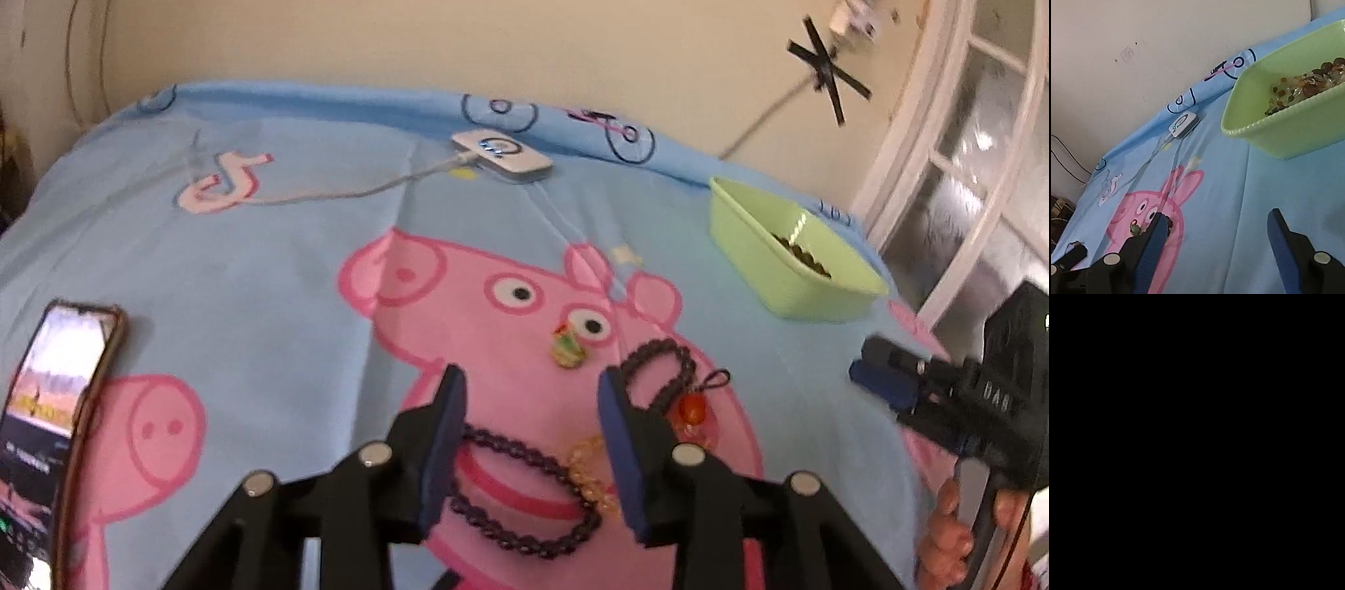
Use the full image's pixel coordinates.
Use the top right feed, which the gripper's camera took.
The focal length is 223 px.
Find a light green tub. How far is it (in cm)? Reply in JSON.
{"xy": [1319, 95], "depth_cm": 12.2}
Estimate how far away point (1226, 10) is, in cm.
35.1
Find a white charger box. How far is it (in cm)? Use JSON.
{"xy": [1183, 124], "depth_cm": 42.3}
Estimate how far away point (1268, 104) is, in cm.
26.4
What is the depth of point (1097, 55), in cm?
46.1
